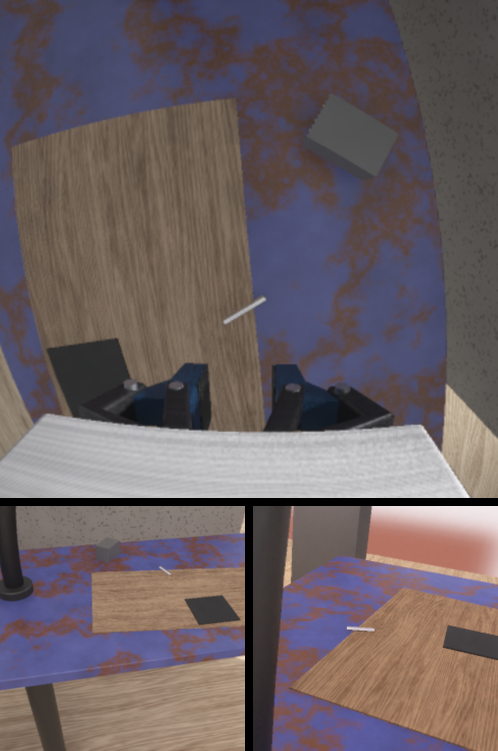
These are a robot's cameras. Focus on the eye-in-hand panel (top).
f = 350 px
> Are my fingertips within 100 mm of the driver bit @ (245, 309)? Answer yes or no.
No
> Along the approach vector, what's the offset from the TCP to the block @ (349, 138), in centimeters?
That'd be 17.7 cm.
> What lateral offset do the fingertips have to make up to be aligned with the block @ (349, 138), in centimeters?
For the block @ (349, 138): 8.0 cm right.
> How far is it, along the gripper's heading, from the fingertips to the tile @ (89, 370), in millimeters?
It's 216 mm.
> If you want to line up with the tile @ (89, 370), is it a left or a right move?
Pretty sure it's left.
